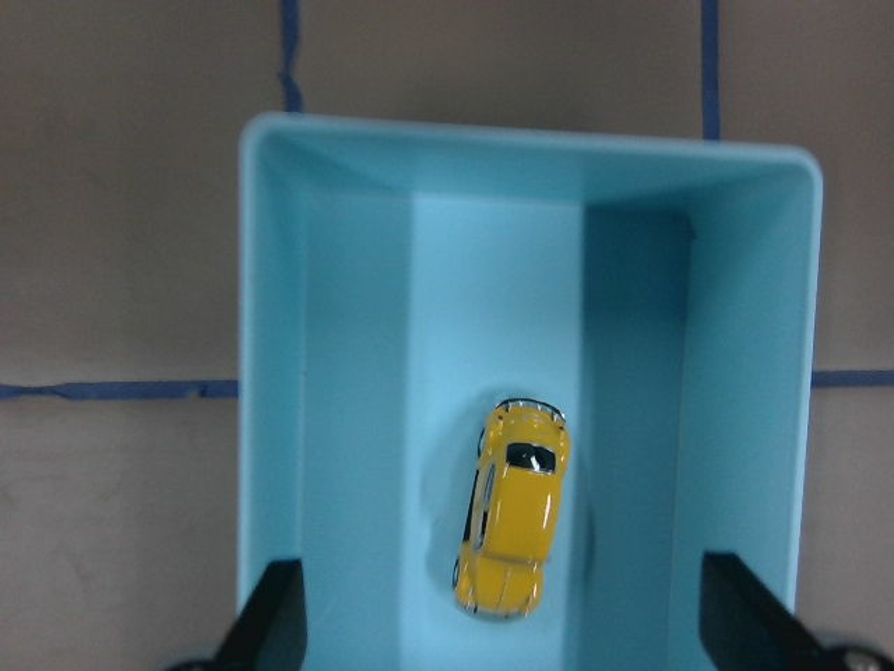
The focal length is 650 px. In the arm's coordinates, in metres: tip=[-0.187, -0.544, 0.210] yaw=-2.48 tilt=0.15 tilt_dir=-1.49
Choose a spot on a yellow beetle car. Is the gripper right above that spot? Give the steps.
Yellow beetle car: at (525, 441)
Where the gripper would land: (442, 444)
Error right in the image ≈ 0.042 m
Error up in the image ≈ 0.005 m
Image right, in the arm's axes = (cos(yaw), sin(yaw)) = (cos(-2.48), sin(-2.48)) = (-0.789, -0.614)
Image up, in the arm's axes = (-sin(yaw), cos(yaw)) = (0.614, -0.789)
Move = error right × image right + error up × image up = 0.042 × (-0.789, -0.614) + 0.005 × (0.614, -0.789) = (-0.030, -0.030) m
Goal = tip + move = (-0.187, -0.544) + (-0.030, -0.030) = (-0.217, -0.574) m
Length of the move = √((-0.030)² + (-0.030)²) = 0.042 m
Lined up (within 0.02 m)? 0.042 ≥ 0.02, so no
